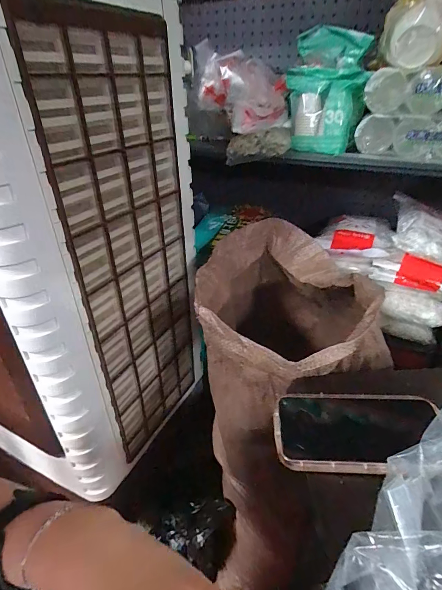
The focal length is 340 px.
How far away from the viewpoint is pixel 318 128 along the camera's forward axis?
27.53 inches

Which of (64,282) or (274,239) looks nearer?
(64,282)

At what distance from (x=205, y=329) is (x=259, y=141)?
436mm

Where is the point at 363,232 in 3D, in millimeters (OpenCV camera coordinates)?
(356, -157, 842)

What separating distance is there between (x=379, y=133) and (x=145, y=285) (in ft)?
1.814

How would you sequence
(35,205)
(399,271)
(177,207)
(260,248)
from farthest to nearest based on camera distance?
1. (399,271)
2. (260,248)
3. (177,207)
4. (35,205)

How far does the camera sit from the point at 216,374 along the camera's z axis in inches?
20.29

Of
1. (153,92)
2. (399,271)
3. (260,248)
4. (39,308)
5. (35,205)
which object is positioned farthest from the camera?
(399,271)

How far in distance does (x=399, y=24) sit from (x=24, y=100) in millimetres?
636

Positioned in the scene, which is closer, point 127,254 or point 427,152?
point 127,254

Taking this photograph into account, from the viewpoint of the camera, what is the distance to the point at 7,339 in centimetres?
46.9

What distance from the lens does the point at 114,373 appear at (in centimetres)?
60.7

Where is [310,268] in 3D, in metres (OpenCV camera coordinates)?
(0.169, -0.050, 0.637)

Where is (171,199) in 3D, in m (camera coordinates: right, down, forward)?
(-0.092, -0.176, 0.624)

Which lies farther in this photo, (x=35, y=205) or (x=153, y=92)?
(x=153, y=92)

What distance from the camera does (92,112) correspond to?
444 millimetres

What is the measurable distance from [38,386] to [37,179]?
0.995ft

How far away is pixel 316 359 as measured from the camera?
1.253 feet

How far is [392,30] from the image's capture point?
61.2cm

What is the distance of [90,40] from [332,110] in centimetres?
45.1

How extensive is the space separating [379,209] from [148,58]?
2.355 ft

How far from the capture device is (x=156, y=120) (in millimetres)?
564

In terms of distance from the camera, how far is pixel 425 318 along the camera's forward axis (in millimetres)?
779
